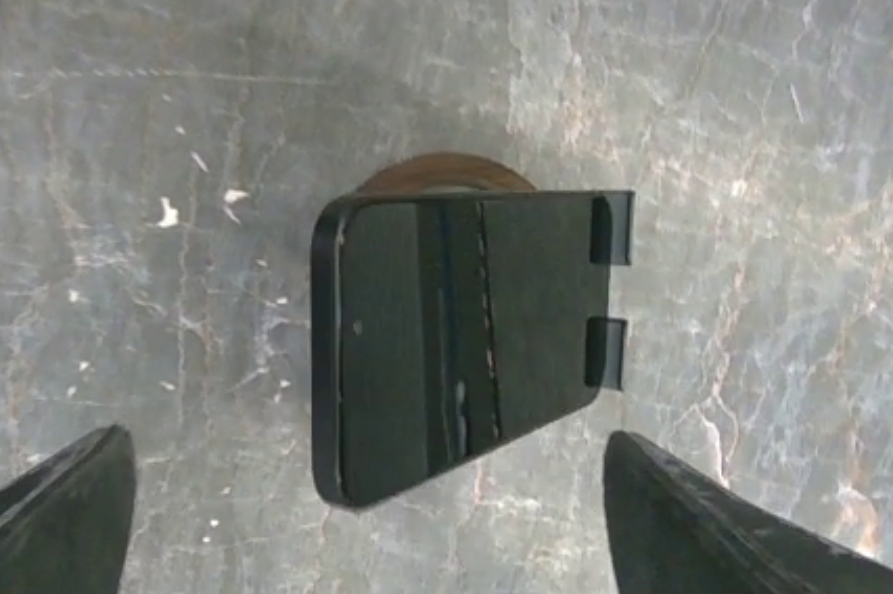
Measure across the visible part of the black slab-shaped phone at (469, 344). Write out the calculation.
True size ~ 7.1 cm
Edge pixels: (467, 461), (473, 189)
Apparent size = sqrt((473 - 467)**2 + (461 - 189)**2) = 272 px
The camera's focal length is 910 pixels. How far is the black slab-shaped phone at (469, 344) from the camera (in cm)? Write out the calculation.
Distance = focal length * true size / apparent size = 910 * 7.1 / 272 = 23.8 cm
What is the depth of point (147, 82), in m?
0.326
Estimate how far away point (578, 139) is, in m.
0.337
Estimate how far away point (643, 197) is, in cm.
34.1
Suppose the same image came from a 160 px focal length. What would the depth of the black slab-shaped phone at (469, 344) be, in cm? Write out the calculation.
Distance = focal length * true size / apparent size = 160 * 7.1 / 272 = 4.2 cm
